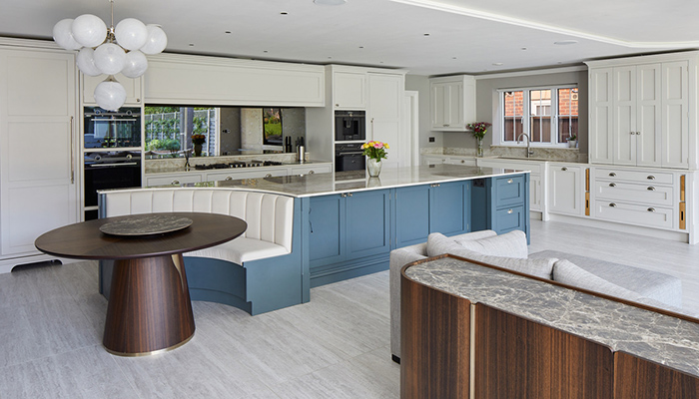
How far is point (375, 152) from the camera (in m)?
5.10
